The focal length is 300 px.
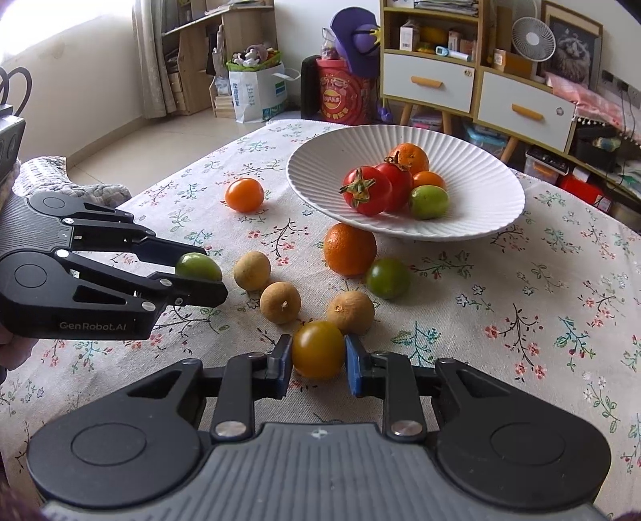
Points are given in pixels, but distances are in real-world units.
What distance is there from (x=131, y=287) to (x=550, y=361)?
25.2 centimetres

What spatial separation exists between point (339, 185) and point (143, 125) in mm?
2335

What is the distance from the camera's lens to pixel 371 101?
48.61 inches

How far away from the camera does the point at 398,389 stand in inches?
2.91

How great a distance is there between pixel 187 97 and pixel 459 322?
2.264 meters

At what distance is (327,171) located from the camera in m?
0.263

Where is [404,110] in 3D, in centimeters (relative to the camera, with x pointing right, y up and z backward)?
(35.7, 67.3, -106.9)

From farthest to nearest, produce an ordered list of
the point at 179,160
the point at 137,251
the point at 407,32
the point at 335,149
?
the point at 179,160 → the point at 407,32 → the point at 335,149 → the point at 137,251

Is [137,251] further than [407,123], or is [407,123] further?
[407,123]

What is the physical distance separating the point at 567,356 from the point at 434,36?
1.254 meters

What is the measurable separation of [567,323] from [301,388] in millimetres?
197

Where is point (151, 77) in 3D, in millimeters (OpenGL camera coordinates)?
(-1176, 1378, -1519)

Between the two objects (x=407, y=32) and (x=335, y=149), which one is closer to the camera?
(x=335, y=149)

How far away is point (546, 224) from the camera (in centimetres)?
24.2

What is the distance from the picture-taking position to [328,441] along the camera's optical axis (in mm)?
53

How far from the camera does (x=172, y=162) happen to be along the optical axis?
48.30 inches

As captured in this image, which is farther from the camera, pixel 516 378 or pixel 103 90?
pixel 103 90

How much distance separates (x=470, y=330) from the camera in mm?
168

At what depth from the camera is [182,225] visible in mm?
266

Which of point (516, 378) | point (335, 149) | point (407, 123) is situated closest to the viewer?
point (516, 378)

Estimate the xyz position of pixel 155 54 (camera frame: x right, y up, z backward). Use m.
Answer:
(-1.136, 1.524, -1.431)

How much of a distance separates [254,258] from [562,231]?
30.6 cm

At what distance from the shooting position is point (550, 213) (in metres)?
0.254
